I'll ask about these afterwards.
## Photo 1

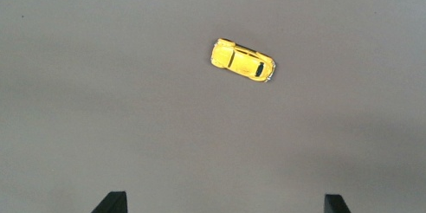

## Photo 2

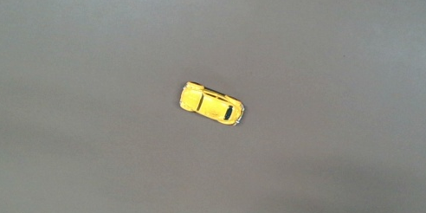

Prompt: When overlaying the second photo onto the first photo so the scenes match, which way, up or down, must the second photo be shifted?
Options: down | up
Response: up

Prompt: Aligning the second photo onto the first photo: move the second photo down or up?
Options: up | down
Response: up

